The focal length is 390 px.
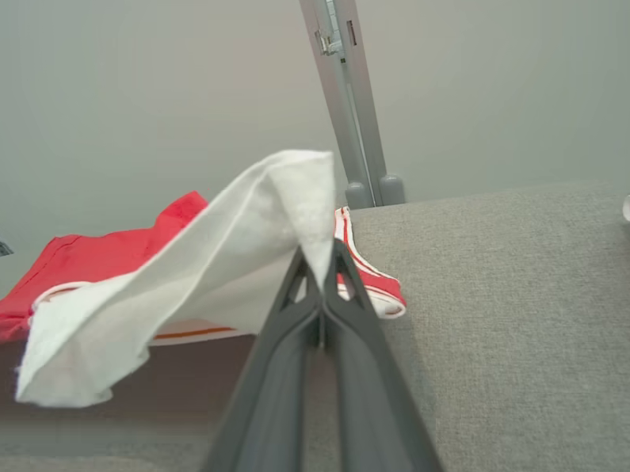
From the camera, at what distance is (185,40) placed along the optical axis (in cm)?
61.2

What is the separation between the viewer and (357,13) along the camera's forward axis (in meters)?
0.553

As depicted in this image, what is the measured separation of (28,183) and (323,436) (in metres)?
0.964

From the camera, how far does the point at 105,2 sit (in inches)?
23.37

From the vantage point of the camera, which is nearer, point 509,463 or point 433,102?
point 509,463

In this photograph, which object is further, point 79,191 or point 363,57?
point 79,191

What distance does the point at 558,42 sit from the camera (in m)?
0.522

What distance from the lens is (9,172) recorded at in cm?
86.1

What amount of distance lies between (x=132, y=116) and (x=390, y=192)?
499 millimetres

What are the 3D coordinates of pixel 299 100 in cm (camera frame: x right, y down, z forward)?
(-2.6, -22.6, 64.2)

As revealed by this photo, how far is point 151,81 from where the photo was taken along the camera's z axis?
66.5cm

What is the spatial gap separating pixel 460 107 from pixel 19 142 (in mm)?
882

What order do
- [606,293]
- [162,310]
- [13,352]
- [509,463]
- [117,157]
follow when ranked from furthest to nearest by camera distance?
[117,157] → [13,352] → [606,293] → [509,463] → [162,310]

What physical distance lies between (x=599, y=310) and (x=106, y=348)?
25.6cm

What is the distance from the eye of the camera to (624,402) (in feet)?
0.611

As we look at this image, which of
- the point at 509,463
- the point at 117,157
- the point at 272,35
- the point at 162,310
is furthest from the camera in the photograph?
the point at 117,157

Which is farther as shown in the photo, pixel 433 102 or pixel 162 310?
pixel 433 102

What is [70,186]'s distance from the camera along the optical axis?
850 millimetres

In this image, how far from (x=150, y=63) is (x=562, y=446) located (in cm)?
72.2

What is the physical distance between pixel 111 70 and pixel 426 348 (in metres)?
0.702

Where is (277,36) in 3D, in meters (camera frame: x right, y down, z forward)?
(-0.057, -0.306, 0.587)

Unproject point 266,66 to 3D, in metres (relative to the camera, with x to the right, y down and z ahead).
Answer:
(-0.077, -0.273, 0.617)

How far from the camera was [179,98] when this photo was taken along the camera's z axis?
0.675 m
